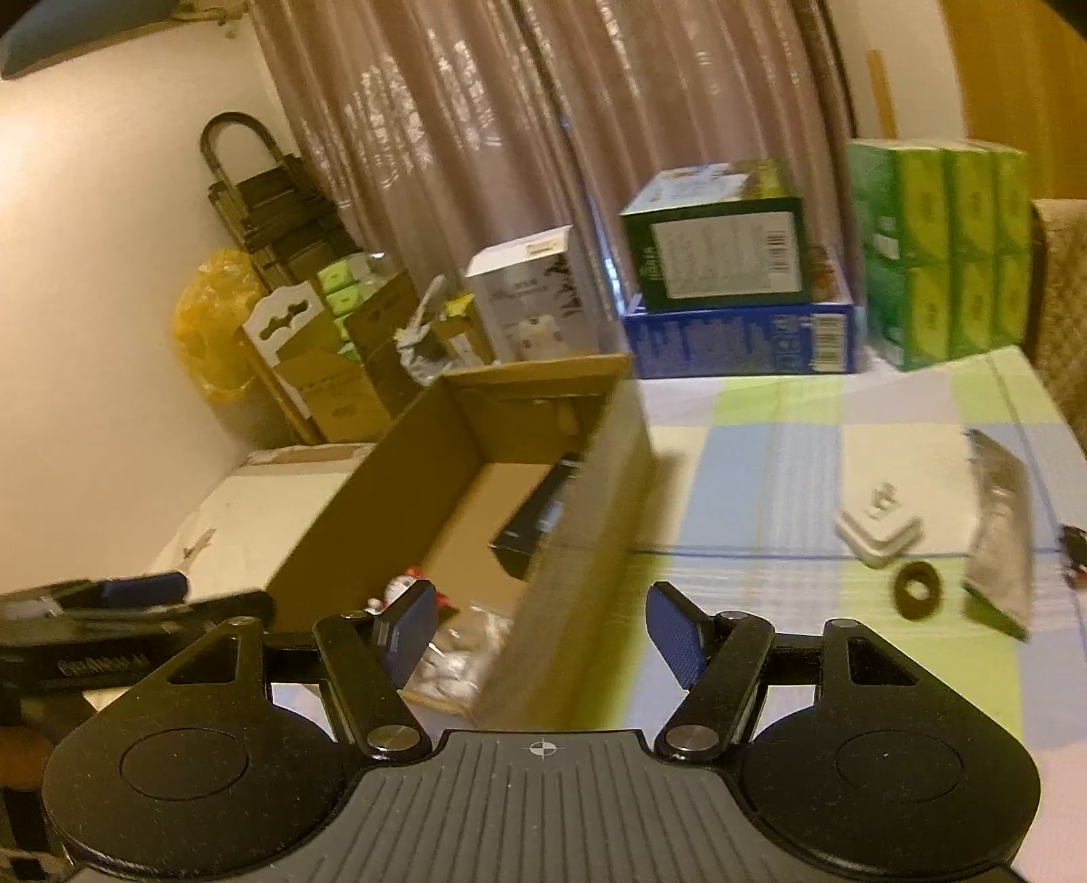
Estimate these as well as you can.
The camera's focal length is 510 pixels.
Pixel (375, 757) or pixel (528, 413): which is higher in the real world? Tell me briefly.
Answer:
Of pixel (375, 757) and pixel (528, 413), pixel (375, 757) is higher.
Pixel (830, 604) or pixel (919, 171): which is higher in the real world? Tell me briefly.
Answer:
The one that's higher is pixel (919, 171).
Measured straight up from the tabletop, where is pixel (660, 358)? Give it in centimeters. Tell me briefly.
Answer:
Relative to the tabletop, the height of pixel (660, 358) is 3.0 centimetres.
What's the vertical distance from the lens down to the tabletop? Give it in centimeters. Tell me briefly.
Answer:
The camera is 33.3 centimetres above the tabletop.
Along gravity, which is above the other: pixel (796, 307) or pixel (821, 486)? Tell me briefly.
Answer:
Of pixel (796, 307) and pixel (821, 486), pixel (796, 307) is higher.
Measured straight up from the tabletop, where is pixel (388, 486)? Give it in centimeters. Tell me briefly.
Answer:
Relative to the tabletop, the height of pixel (388, 486) is 9.3 centimetres.
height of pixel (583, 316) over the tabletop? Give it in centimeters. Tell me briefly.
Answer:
Relative to the tabletop, the height of pixel (583, 316) is 8.6 centimetres.
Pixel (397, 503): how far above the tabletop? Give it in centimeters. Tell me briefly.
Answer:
Relative to the tabletop, the height of pixel (397, 503) is 7.4 centimetres.
